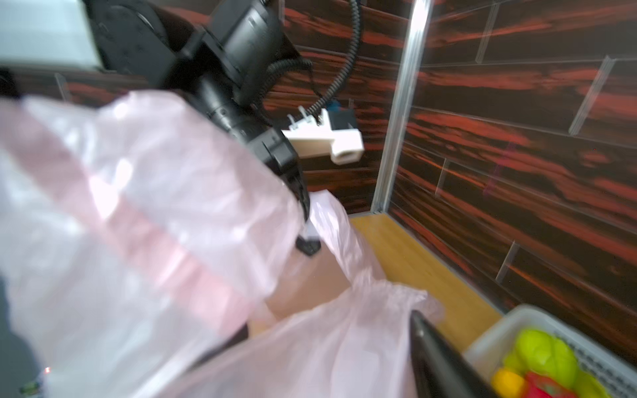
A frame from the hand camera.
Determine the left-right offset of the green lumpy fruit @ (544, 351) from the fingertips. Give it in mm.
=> right 305mm
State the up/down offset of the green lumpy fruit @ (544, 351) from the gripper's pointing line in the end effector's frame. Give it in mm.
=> down 231mm
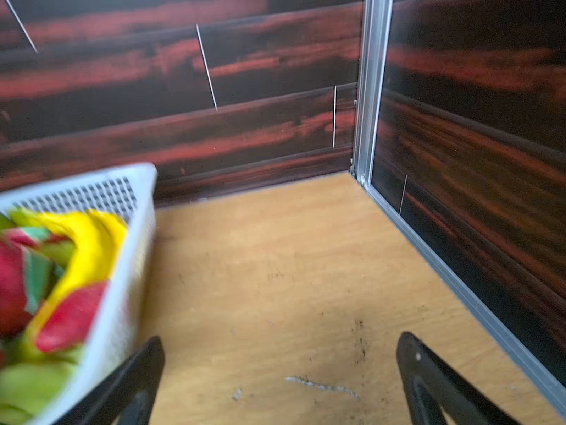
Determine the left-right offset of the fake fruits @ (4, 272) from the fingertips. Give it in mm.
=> left 246mm
